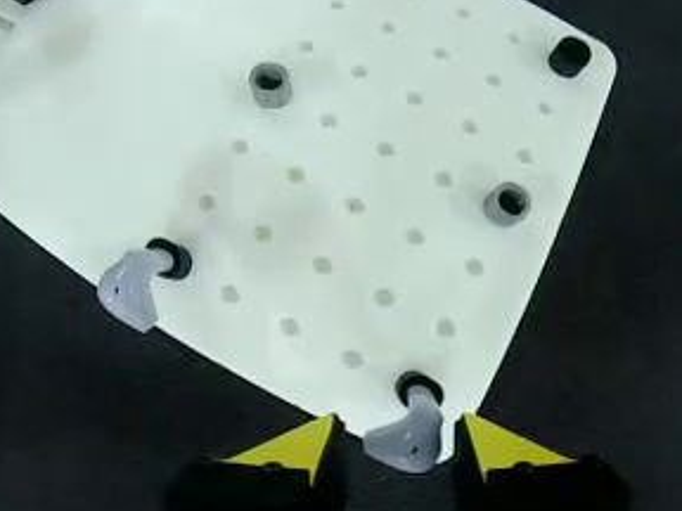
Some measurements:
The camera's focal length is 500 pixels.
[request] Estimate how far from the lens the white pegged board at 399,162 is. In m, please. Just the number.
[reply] 0.149
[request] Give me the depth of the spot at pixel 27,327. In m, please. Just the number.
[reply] 0.149
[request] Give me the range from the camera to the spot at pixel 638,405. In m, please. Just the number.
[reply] 0.143
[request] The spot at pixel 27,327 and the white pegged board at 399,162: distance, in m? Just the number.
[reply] 0.138
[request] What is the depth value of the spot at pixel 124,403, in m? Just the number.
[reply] 0.146
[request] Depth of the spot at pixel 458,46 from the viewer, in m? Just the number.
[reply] 0.154
